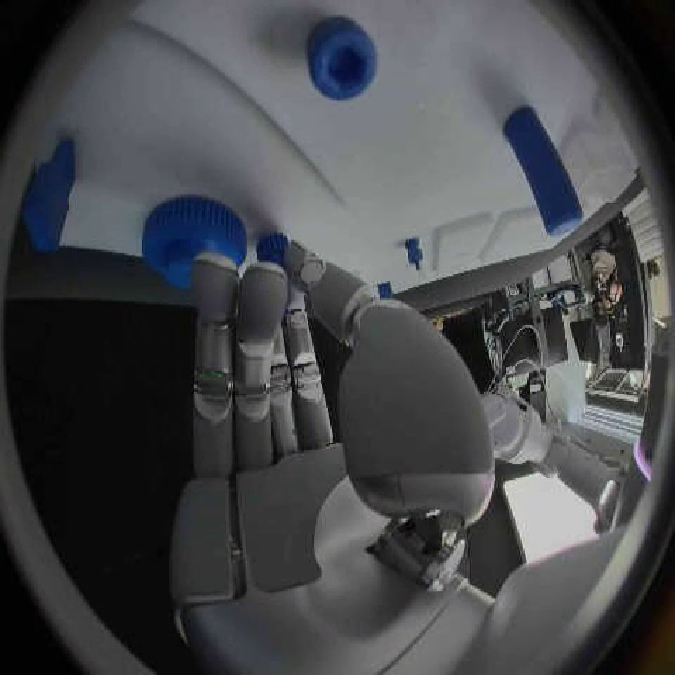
How far away from the viewer does the ribbed blue knob at (194, 232) sit? -> ~7.1 centimeters.
Does pixel (477, 215) lie farther from the camera than pixel (476, 177)? (Y/N) -> Y.
Tell me the distance between the camera and pixel (474, 255). -> ~18.6 centimeters.
